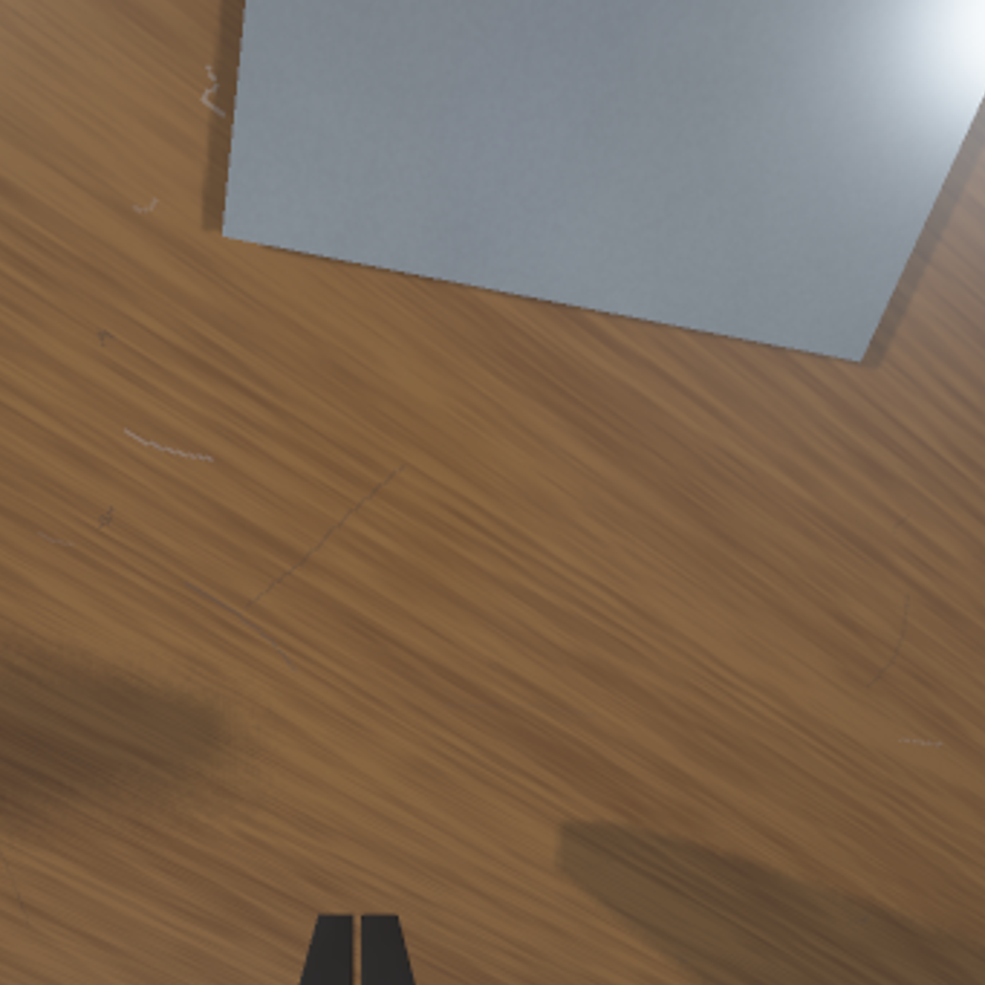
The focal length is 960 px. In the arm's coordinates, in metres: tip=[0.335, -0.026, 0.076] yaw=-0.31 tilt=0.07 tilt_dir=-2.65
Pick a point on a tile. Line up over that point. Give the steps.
Tile: at (625, 93)
Spot straight below the gripper: (372, 714)
Offset right in the image ~ 0.025 m
Offset up in the image ~ 0.088 m
Image right, in the arm's axes = (cos(yaw), sin(yaw)) = (cos(-0.31), sin(-0.31)) = (0.952, -0.305)
Image up, in the arm's axes = (-sin(yaw), cos(yaw)) = (0.305, 0.952)
Move = offset right * image right + offset up * image up = 0.025 * (0.952, -0.305) + 0.088 * (0.305, 0.952) = (0.051, 0.076) m
Goal = tip + move = (0.335, -0.026) + (0.051, 0.076) = (0.386, 0.050) m
Length of the move = sqrt(0.051**2 + 0.076**2) = 0.092 m
Lined up before the move (within 0.02 m)? 0.092 >= 0.02, so no
